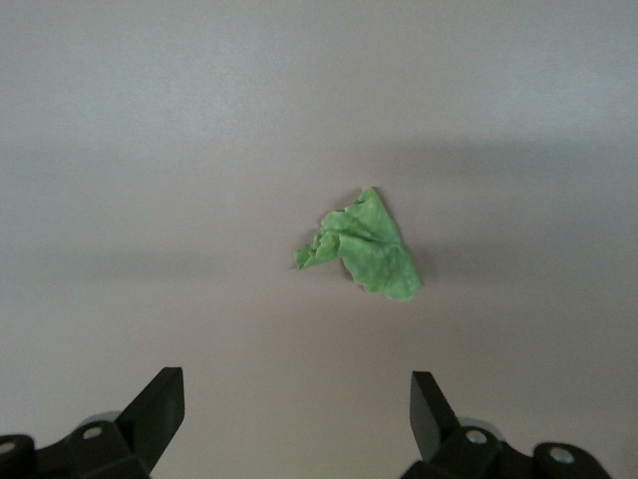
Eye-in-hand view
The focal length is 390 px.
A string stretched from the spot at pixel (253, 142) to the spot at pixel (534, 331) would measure 326 millimeters.
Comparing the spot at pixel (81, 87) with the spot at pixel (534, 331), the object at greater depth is the spot at pixel (534, 331).
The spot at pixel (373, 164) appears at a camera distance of 338 millimeters.
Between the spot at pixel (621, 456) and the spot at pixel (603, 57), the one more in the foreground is the spot at pixel (603, 57).
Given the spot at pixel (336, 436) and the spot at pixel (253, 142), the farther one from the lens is the spot at pixel (336, 436).
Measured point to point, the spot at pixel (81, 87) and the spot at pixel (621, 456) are 652 millimeters apart.
